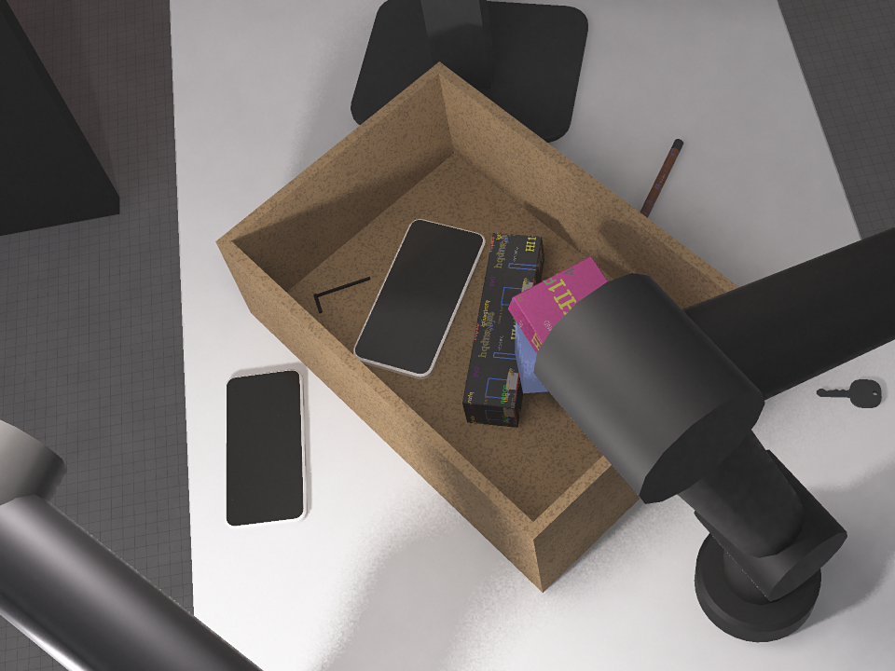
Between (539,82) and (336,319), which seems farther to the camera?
(539,82)

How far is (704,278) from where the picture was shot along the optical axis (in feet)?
3.461

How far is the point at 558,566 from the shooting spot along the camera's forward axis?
3.440 ft

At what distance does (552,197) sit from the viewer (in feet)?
3.858

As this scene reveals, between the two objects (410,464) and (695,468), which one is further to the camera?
(410,464)

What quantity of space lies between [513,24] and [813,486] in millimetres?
561

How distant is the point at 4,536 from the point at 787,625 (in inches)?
24.99

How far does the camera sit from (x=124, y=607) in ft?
1.812

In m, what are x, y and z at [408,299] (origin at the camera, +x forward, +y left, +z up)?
(1.200, 0.035, 0.032)

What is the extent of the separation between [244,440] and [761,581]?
0.467m

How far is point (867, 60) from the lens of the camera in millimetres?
2448

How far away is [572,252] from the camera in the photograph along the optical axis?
1214 millimetres

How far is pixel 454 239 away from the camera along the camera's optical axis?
1.227 meters

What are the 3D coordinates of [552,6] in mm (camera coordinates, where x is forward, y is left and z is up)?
(1352, -107, 334)

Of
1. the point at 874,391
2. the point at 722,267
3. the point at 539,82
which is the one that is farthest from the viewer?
the point at 539,82

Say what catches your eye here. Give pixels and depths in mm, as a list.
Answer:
- box [497, 332]: 1137 mm
- monitor [498, 66]: 1322 mm

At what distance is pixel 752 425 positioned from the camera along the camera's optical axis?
0.609 m

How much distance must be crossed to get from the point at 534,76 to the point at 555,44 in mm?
45
